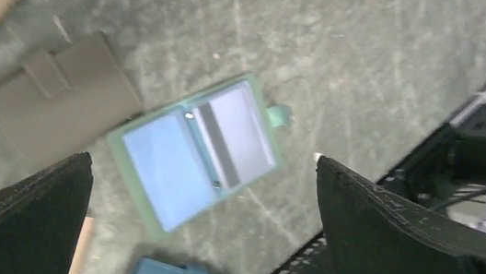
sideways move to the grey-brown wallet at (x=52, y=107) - 0.122 metres left
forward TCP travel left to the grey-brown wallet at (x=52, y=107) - 0.116 metres
